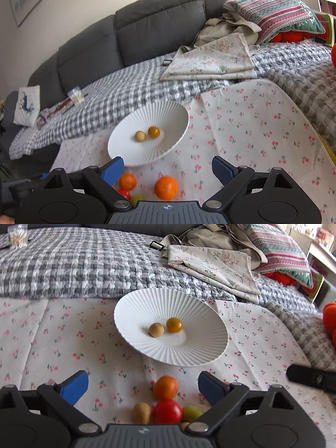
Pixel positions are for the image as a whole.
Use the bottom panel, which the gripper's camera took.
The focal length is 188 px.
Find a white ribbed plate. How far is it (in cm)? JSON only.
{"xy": [146, 311], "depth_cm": 37.9}
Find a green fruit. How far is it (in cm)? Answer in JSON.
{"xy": [192, 413], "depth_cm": 22.2}
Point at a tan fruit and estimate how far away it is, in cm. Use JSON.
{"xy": [141, 412], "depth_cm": 21.4}
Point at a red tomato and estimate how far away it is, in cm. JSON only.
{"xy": [167, 411], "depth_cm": 21.4}
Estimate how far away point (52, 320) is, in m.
0.343
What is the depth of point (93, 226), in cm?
76.9
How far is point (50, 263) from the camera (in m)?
0.394
